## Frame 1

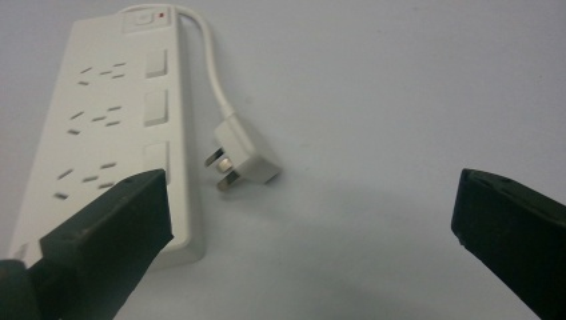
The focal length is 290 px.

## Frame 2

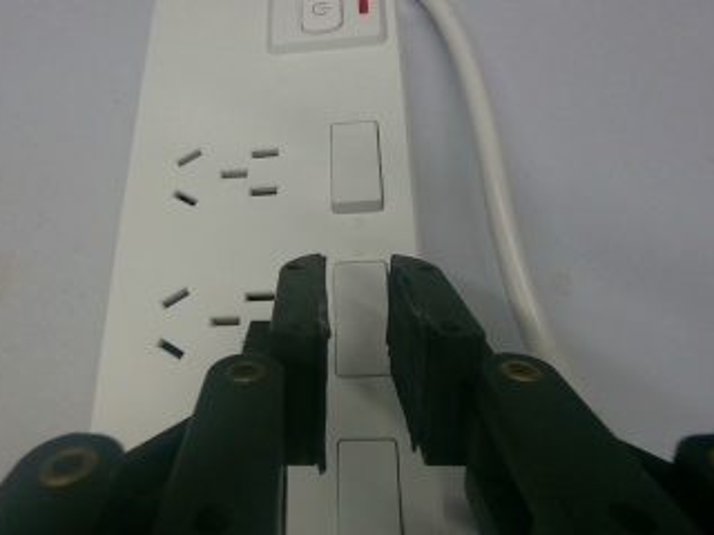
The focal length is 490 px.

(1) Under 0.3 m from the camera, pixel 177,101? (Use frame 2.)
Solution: yep
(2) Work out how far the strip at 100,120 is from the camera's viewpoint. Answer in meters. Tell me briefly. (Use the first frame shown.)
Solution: About 0.178 m from the camera.
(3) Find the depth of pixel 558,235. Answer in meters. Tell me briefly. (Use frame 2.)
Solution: Maybe 0.154 m.
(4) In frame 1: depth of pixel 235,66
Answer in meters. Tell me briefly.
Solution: That's 0.237 m.
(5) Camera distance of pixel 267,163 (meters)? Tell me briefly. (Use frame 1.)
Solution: Around 0.155 m.
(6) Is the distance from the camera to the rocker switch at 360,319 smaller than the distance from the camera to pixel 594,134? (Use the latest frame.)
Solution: yep
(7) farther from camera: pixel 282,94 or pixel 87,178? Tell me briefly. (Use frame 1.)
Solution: My answer is pixel 282,94.
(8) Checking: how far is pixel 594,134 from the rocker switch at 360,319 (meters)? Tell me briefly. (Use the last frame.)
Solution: About 0.113 m apart.
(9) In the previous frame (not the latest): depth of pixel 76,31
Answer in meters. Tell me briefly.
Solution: It's about 0.231 m away.
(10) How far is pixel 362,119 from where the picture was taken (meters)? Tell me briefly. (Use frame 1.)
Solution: 0.202 m from the camera.
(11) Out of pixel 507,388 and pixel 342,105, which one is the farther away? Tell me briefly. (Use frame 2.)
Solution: Farther: pixel 342,105
